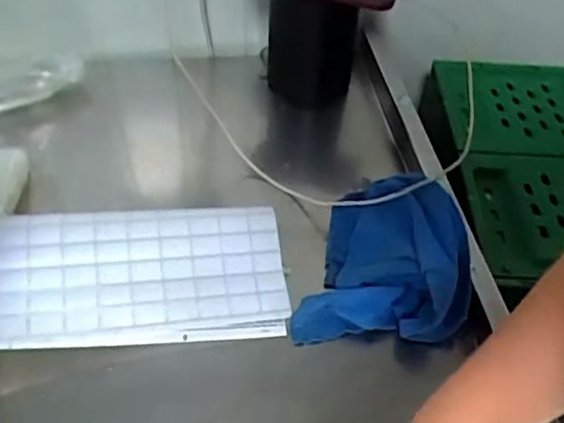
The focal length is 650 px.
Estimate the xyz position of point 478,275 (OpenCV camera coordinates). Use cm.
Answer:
(18.4, 6.0, 60.8)

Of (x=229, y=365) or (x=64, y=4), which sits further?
(x=64, y=4)

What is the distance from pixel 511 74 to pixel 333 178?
0.283m

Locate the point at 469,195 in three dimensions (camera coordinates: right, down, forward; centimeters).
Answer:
(20.7, -1.8, 71.5)

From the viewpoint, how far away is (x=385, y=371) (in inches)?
22.25

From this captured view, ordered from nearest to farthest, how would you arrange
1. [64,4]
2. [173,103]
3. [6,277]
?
[6,277] → [173,103] → [64,4]

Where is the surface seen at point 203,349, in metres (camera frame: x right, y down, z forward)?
(-0.067, 0.118, 0.559)

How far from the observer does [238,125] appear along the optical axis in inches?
35.67

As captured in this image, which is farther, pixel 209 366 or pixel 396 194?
pixel 396 194

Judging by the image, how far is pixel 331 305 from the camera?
1.887ft

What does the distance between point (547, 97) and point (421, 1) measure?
0.247 meters

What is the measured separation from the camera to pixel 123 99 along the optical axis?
0.868 m

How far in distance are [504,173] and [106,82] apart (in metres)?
0.509

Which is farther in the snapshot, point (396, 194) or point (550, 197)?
point (550, 197)

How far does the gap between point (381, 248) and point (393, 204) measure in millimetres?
44

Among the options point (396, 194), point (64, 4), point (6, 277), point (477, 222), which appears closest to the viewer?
point (6, 277)

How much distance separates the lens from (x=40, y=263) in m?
0.557

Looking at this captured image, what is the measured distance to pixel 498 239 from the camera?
0.679 m

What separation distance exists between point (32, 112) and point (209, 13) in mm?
245

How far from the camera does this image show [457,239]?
1.981 feet

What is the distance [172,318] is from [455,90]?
505 mm

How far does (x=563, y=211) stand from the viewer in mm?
704

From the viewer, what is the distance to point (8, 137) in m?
0.742
